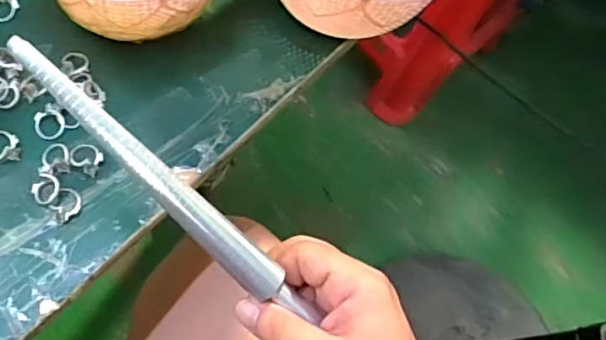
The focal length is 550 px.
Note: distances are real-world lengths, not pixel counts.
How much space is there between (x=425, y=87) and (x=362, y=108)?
0.129 meters

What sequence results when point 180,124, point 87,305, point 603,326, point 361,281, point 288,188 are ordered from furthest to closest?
1. point 288,188
2. point 87,305
3. point 603,326
4. point 180,124
5. point 361,281

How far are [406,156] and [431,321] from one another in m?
0.323

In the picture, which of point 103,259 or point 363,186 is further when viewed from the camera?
point 363,186

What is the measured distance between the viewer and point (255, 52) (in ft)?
1.299

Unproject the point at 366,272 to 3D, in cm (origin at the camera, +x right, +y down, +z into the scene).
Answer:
(2.9, 5.2, 30.0)

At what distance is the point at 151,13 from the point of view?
327mm

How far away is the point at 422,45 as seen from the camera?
1.086 m

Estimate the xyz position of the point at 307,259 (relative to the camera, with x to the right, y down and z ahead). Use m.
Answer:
(0.000, 0.047, 0.303)

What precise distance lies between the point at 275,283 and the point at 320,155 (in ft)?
2.964

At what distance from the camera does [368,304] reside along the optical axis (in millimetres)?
292

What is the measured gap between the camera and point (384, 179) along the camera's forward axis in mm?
1200

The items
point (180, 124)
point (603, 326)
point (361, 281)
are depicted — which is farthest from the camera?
point (603, 326)

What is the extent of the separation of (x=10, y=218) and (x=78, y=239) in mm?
43

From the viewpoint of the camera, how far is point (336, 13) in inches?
14.37

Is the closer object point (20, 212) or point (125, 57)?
point (20, 212)

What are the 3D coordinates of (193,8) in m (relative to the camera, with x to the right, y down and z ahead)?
(-0.072, -0.106, 0.350)

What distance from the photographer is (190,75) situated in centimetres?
37.7

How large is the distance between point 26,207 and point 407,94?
0.983 metres

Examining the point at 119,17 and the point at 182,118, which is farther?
the point at 182,118

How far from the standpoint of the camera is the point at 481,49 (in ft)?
4.139

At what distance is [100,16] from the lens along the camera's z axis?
325mm

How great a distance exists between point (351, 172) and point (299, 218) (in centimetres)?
14.3
